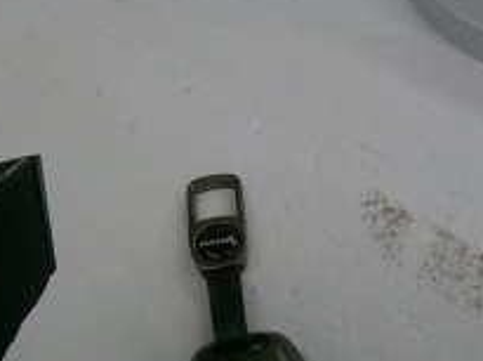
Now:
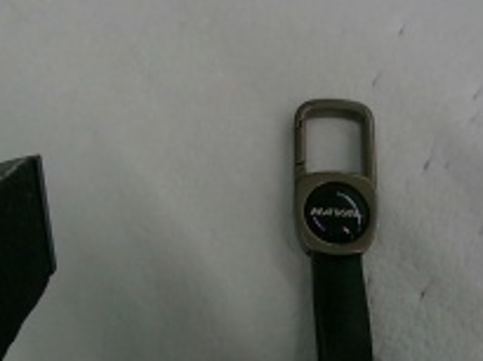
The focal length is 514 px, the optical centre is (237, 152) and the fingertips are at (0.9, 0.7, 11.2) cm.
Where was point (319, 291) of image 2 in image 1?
[212, 297]
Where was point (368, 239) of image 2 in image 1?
[242, 254]
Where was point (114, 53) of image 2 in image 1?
[60, 176]
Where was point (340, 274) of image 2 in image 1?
[224, 280]
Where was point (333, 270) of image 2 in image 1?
[219, 278]
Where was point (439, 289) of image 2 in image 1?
[304, 285]
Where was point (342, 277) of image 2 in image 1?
[226, 281]
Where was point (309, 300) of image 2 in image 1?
[206, 306]
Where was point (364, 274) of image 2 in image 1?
[246, 283]
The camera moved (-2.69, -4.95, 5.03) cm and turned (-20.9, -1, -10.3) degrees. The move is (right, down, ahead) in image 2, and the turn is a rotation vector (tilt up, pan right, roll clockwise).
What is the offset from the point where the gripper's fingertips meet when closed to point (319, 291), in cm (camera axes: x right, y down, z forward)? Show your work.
Match in image 1: (212, 297)
Lens distortion: small
Without the rotation = (212, 297) rotated by (20.9, 1, 10.3) degrees = (214, 101)
Parallax in y = 101 - 291 = -190 px
Pixels from centre = 101 - 152 = -51 px
Depth = (focal length * move down - pixels from centre * move ahead) / parallax = (514 * (-4.95) - (-51) * 5.03) / (-190) = (-2544.3 - (-256.53)) / (-190) = -2287.77 / (-190) = 12.0 cm
Right of the camera = (x - centre x) * depth / focal length = (319 - 237) * 12.0 / 514 = 1.9 cm
Down from the camera = (y - centre y) * depth / focal length = (291 - 152) * 12.0 / 514 = 3.2 cm
From the fingertips = (right, down, depth) - fingertips = (1.9, 3.2, 12.0) - (0.9, 0.7, 11.2) = (1.0, 2.5, 0.8) cm
Is that point where the fingertips would close? no
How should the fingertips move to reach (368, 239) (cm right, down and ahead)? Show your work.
Match in image 1: (242, 254)
Lens distortion: small
Without the rotation = (242, 254) rotated by (20.9, 1, 10.3) degrees = (250, 65)
Parallax in y = 65 - 239 = -174 px
Pixels from centre = 65 - 152 = -87 px
Depth = (focal length * move down - pixels from centre * move ahead) / parallax = (514 * (-4.95) - (-87) * 5.03) / (-174) = (-2544.3 - (-437.61)) / (-174) = -2106.69 / (-174) = 12.1 cm
Right of the camera = (x - centre x) * depth / focal length = (368 - 237) * 12.1 / 514 = 3.1 cm
Down from the camera = (y - centre y) * depth / focal length = (239 - 152) * 12.1 / 514 = 2.0 cm
From the fingertips = (right, down, depth) - fingertips = (3.1, 2.0, 12.1) - (0.9, 0.7, 11.2) = (2.2, 1.3, 0.9) cm
Is that point where the fingertips would close? maybe
